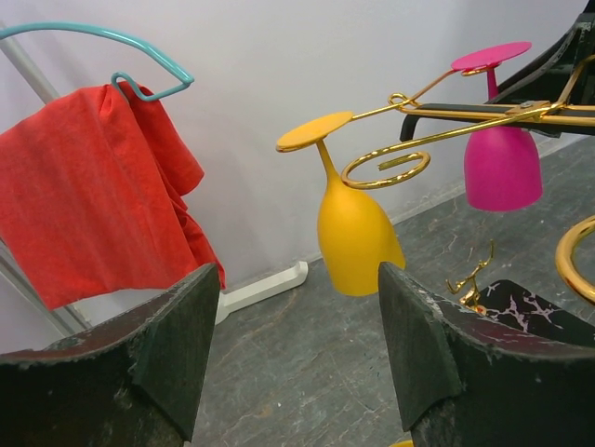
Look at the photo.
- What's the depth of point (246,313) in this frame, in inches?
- 24.7 inches
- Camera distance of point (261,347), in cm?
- 54.2 centimeters
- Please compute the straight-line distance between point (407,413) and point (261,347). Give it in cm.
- 46.3 centimeters
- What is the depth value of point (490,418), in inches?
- 2.5 inches
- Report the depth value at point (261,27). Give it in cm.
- 52.0 centimeters
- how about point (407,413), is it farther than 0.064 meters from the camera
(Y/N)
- Y
